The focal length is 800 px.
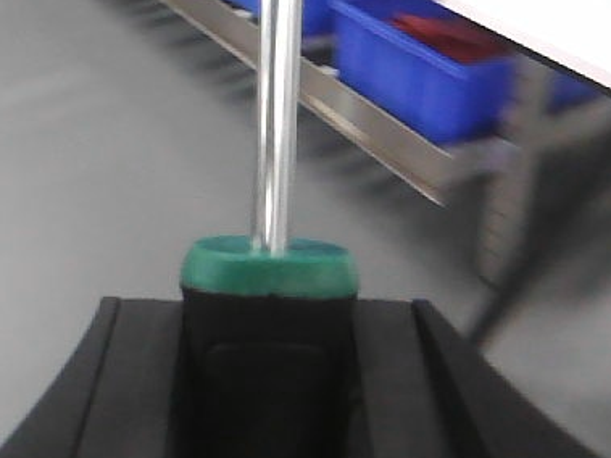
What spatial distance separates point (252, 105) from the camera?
2.13 meters

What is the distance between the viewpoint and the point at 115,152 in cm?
201.7

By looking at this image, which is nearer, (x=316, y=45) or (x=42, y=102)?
(x=316, y=45)

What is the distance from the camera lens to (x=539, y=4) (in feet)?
3.39

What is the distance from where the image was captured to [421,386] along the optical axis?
106mm

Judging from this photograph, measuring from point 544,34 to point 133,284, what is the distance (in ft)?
3.34

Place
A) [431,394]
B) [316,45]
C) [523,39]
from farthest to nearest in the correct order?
[316,45] > [523,39] > [431,394]

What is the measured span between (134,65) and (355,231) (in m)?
0.96

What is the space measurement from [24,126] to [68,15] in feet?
2.18

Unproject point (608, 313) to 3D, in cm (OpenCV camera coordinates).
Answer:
(59.9, 16.4, 164.7)

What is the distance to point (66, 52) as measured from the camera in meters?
2.39

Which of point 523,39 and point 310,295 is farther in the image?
point 523,39

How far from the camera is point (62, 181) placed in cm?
192.2

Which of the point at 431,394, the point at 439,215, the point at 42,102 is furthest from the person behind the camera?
the point at 42,102

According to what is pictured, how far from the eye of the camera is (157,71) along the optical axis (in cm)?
232.1

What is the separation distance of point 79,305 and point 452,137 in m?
0.81

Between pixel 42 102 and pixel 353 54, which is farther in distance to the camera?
pixel 42 102

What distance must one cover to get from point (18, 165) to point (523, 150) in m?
1.23

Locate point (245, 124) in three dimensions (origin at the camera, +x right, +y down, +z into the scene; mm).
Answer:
(-159, -277, 2100)

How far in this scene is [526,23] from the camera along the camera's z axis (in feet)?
3.25

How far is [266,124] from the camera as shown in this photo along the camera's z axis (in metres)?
0.12

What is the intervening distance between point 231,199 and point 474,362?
1.80 metres

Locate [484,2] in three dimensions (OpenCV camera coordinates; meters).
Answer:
(0.235, -0.297, 1.035)
